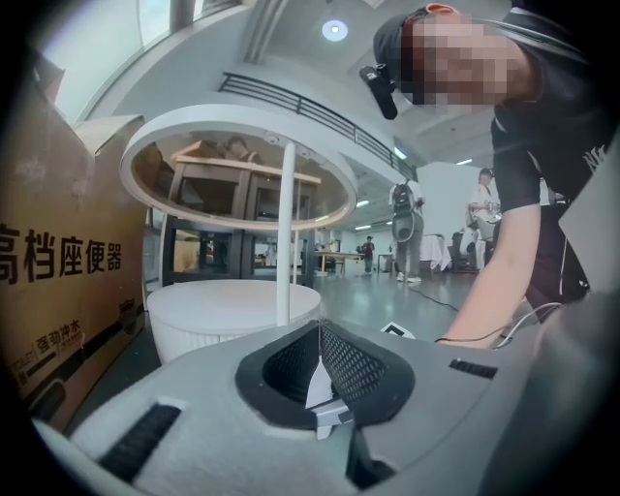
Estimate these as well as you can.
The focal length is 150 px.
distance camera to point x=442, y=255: 5 feet
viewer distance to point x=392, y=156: 13 feet
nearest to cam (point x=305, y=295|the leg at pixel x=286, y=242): the leg at pixel x=286, y=242
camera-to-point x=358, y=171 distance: 11 feet
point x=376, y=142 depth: 11 feet
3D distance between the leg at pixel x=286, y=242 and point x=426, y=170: 20 feet
